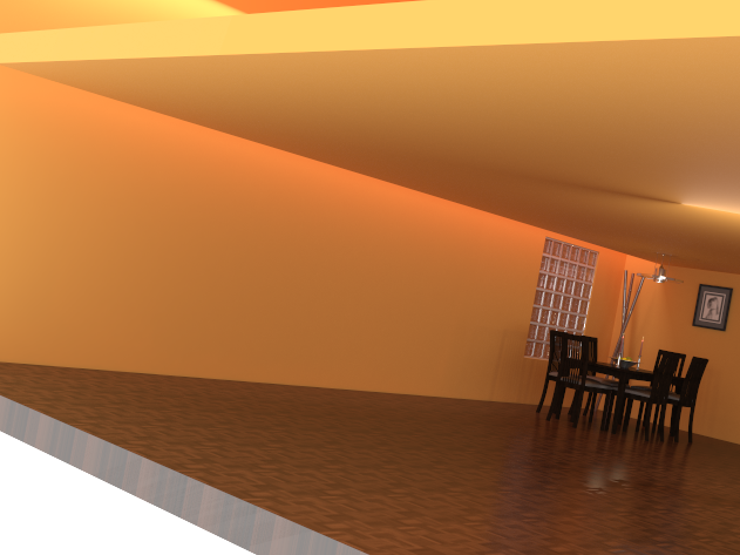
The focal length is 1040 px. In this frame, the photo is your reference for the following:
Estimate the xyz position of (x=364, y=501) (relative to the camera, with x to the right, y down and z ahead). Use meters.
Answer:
(-0.03, 0.92, 4.29)

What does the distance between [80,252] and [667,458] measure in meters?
4.70

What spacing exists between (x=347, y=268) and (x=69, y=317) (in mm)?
2588

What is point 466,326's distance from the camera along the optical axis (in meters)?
9.85

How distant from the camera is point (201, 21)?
445 centimetres

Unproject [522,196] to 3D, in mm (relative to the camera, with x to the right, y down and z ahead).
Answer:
(1088, -579, 7489)

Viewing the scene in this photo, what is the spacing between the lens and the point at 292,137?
258 inches

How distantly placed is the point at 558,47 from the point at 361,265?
5.48m

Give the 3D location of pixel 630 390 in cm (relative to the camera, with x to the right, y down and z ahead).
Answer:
(232, 100, 939)

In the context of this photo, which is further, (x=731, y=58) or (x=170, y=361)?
(x=170, y=361)

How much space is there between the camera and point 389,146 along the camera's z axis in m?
6.13

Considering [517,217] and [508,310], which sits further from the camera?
[508,310]

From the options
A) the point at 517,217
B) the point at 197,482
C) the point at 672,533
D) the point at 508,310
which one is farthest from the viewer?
the point at 508,310

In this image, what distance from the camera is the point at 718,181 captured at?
5.29 meters

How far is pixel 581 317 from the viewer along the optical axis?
11352 millimetres

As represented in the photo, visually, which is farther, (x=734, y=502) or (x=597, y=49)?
(x=734, y=502)

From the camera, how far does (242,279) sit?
25.4ft

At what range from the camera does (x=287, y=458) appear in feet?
16.3

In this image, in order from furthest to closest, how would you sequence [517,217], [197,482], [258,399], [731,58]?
[517,217]
[258,399]
[197,482]
[731,58]

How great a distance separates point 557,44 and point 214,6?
4.49m

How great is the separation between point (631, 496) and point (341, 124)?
260cm

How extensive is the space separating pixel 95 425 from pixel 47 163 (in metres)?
2.26

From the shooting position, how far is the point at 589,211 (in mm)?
7691
